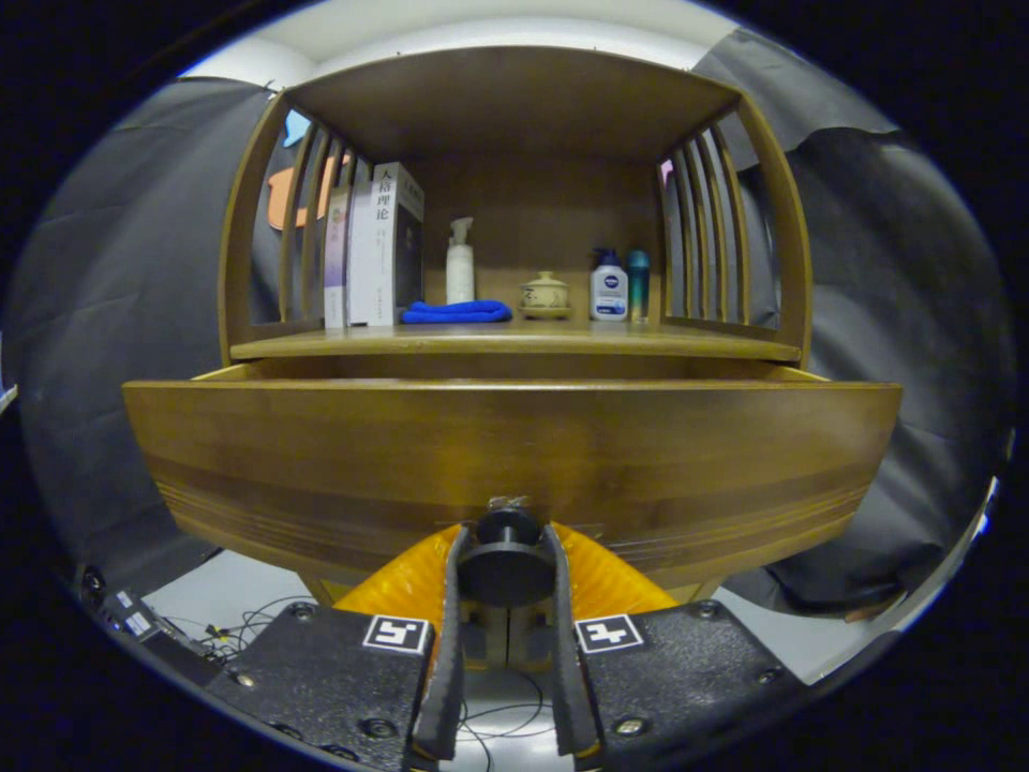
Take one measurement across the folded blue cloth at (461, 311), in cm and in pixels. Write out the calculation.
Physical size ≈ 14.3 cm
Edge pixels: (403, 313), (510, 311)
Size in the image = √((510 − 403)² + (313 − 311)²) = 107 px
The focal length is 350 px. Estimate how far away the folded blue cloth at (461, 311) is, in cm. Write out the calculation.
Distance = focal length × physical size ÷ size in the image = 350 × 14.3 ÷ 107 = 46.8 cm
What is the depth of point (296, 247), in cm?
33.9
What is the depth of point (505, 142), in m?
0.43
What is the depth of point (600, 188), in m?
0.51
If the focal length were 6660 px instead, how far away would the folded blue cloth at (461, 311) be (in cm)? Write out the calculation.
Distance = focal length × physical size ÷ size in the image = 6660 × 14.3 ÷ 107 = 890.1 cm
